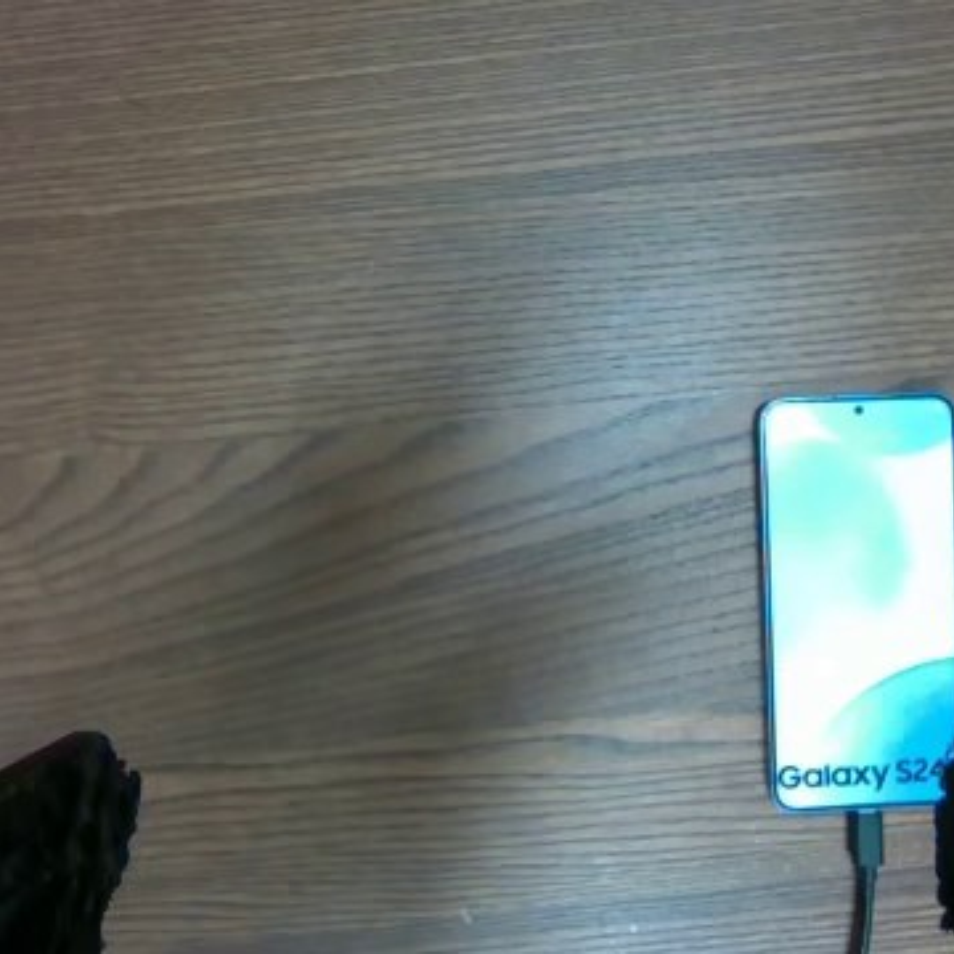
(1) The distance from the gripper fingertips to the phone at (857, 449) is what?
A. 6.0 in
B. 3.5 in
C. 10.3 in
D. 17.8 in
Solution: C. 10.3 in
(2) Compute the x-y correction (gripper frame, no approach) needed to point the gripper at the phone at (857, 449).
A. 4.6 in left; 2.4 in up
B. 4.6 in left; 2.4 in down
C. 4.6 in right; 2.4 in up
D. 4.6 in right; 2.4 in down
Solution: D. 4.6 in right; 2.4 in down
